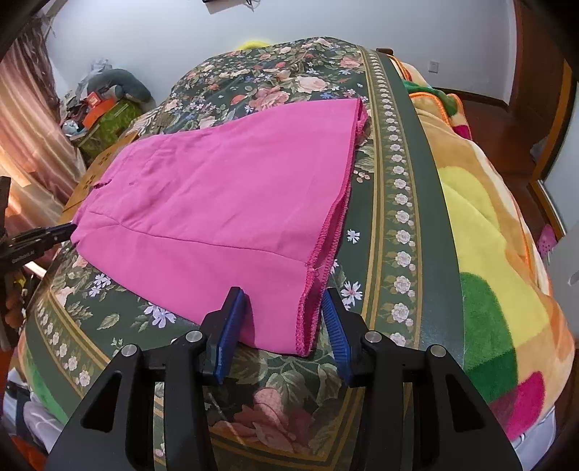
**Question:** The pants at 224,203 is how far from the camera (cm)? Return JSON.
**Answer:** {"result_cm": 16.5}

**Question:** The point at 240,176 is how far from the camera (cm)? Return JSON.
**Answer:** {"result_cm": 18.5}

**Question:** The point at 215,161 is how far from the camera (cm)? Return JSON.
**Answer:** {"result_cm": 21.0}

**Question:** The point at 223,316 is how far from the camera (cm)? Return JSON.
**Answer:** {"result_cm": 9.1}

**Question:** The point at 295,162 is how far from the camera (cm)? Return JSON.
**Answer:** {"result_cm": 18.2}

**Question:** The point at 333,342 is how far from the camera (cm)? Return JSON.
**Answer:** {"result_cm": 8.8}

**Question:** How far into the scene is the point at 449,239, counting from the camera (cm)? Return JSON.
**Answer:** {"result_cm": 13.0}

